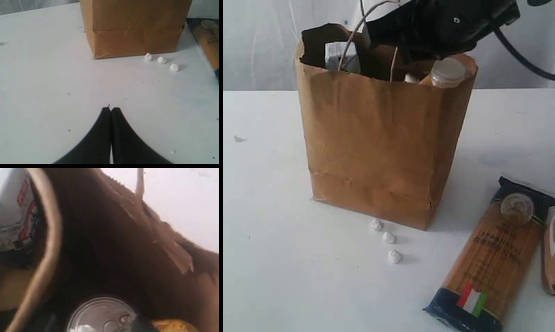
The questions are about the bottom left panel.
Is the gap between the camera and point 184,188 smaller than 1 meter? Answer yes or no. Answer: yes
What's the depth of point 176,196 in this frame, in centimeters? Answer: 50.9 centimeters
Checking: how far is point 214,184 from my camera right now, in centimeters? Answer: 51.9 centimeters
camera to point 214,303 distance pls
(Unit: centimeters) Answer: 17.4 centimeters
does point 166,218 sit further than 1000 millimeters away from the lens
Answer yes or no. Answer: no
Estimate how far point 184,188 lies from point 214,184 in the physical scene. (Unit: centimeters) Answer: 4.9 centimeters
